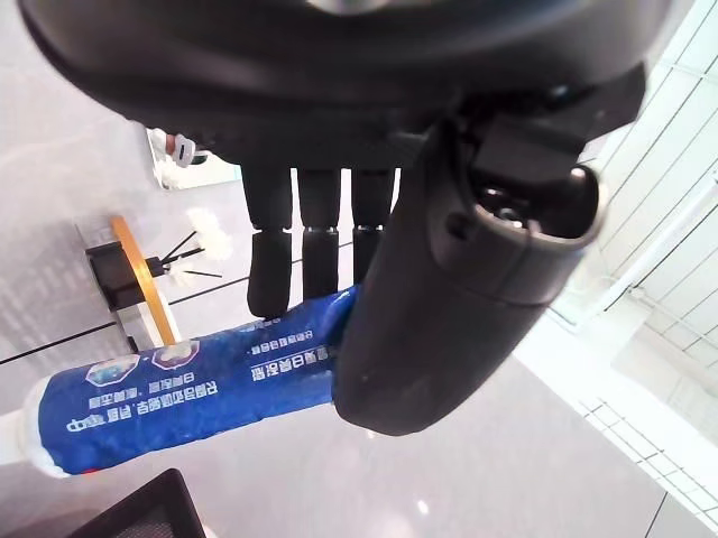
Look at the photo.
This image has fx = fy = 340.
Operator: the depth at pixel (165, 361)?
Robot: That's 4.2 inches.
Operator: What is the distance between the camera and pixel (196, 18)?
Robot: 1.6 inches, roughly.
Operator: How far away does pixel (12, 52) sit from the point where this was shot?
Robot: Depth: 10.4 inches.
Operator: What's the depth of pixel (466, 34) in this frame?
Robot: About 1.6 inches from the camera.
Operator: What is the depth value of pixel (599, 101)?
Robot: It's about 1.8 inches away.
